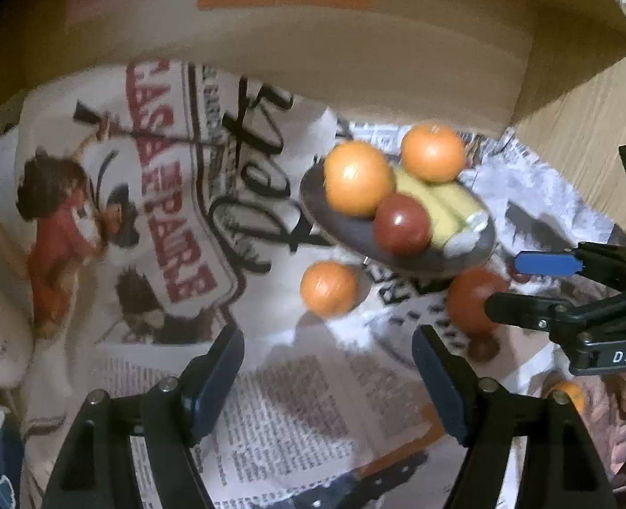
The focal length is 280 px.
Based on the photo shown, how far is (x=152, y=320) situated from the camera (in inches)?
6.38

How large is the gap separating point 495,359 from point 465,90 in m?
0.398

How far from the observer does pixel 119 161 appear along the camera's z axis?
0.606 feet

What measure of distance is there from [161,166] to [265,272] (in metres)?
0.129

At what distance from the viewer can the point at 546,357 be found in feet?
0.472

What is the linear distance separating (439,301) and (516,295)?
0.240ft

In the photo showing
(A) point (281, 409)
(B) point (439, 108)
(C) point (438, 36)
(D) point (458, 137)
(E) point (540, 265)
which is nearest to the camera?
(A) point (281, 409)

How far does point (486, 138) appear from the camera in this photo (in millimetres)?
399

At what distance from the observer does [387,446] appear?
116mm

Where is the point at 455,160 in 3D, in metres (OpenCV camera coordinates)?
(0.124, -0.083, 0.209)

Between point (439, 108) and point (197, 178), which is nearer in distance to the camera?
point (197, 178)

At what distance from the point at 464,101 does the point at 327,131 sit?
251mm

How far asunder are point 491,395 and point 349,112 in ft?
1.194

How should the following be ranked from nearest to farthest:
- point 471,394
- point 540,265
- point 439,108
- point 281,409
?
point 471,394, point 281,409, point 540,265, point 439,108

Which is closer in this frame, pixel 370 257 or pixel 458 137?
pixel 370 257

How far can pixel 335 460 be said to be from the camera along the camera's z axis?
11.0cm

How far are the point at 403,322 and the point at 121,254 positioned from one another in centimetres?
23.8

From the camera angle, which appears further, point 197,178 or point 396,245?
point 197,178

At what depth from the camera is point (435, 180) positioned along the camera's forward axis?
226 millimetres

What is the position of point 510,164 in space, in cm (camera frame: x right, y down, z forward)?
(36.3, -17.0, 39.5)

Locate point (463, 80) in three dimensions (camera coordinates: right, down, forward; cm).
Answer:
(22.8, -27.3, 31.7)

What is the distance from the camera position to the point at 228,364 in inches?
3.61

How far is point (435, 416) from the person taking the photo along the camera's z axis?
0.418 feet
